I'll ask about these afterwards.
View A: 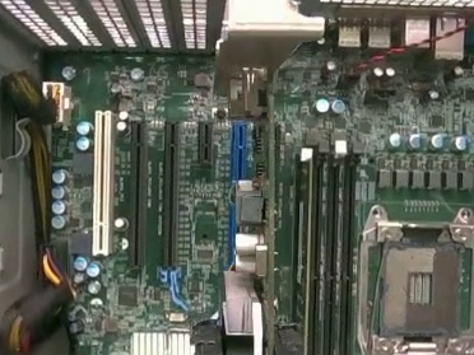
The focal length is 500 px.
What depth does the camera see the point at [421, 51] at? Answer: roughly 11.8 inches
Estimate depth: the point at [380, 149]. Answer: roughly 12.5 inches
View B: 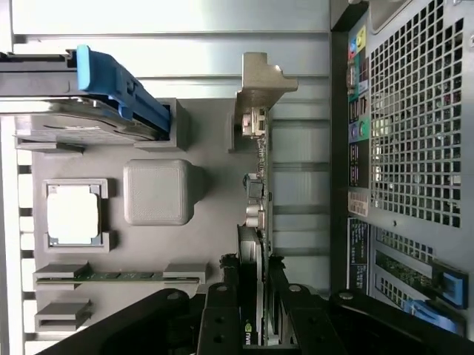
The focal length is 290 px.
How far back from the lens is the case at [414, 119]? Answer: roughly 6.3 inches
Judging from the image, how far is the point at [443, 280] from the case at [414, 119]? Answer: roughly 3.3 inches
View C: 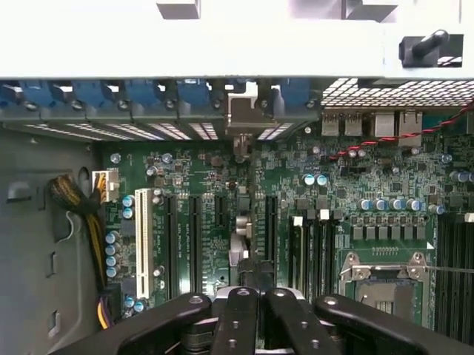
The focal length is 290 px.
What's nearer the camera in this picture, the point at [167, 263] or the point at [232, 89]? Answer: the point at [232, 89]
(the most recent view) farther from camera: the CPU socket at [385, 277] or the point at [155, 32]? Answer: the CPU socket at [385, 277]
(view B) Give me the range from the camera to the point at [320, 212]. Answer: roughly 10.6 inches
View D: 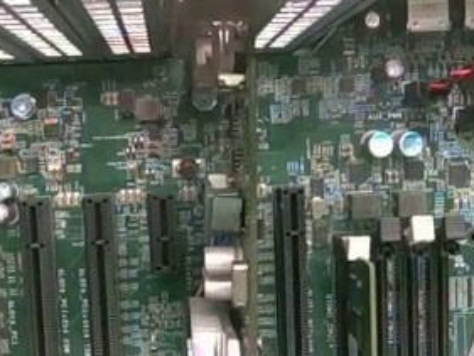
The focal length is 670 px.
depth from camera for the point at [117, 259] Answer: roughly 8.4 inches
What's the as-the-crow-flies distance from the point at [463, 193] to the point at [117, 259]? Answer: roughly 4.6 inches
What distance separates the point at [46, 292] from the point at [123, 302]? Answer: roughly 1.0 inches
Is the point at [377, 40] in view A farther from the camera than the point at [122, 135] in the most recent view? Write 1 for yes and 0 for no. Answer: 1
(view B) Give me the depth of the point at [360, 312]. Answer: roughly 3.6 inches
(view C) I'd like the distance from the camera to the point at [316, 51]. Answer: roughly 3.4 inches
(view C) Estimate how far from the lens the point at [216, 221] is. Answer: roughly 9.1 inches
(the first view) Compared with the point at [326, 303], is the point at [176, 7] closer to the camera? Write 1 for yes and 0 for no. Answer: 1
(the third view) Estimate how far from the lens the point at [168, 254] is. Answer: roughly 9.3 inches
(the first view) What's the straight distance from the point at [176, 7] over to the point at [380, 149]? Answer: roughly 6.2 inches
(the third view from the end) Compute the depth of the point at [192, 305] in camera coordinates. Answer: roughly 4.1 inches
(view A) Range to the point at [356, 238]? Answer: roughly 12.4 inches
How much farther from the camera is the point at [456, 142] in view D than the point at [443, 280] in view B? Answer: 3.6 inches
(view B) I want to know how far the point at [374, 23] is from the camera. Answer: roughly 7.9 inches
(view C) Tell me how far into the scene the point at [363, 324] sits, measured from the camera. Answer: roughly 3.5 inches
